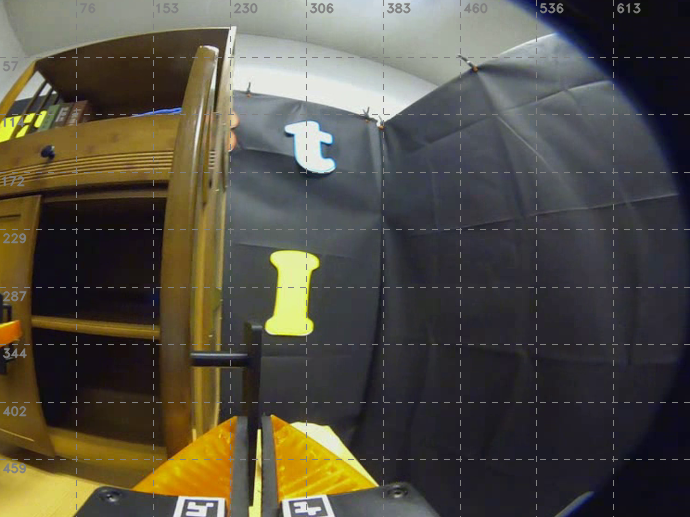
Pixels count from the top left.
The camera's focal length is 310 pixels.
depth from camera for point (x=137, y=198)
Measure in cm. 33.9 centimetres
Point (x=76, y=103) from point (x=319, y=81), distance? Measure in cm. 117.3 centimetres
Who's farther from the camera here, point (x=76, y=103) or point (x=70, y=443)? point (x=76, y=103)
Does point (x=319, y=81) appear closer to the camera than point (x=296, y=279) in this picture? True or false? false
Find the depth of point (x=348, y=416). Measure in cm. 102.4 centimetres
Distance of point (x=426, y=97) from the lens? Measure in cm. 99.2 centimetres
